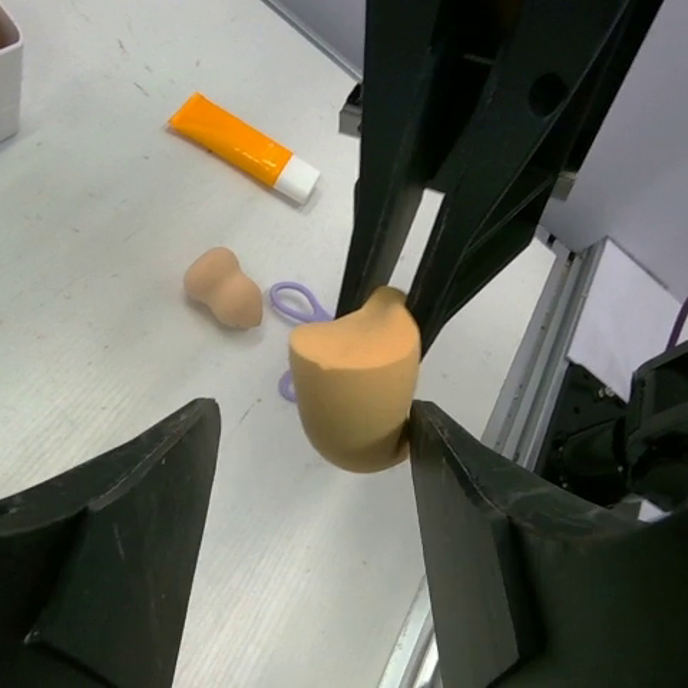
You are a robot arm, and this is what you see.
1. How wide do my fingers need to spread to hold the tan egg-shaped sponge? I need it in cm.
3.0
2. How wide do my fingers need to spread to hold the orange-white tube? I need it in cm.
3.4
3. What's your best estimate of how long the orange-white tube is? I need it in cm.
11.6
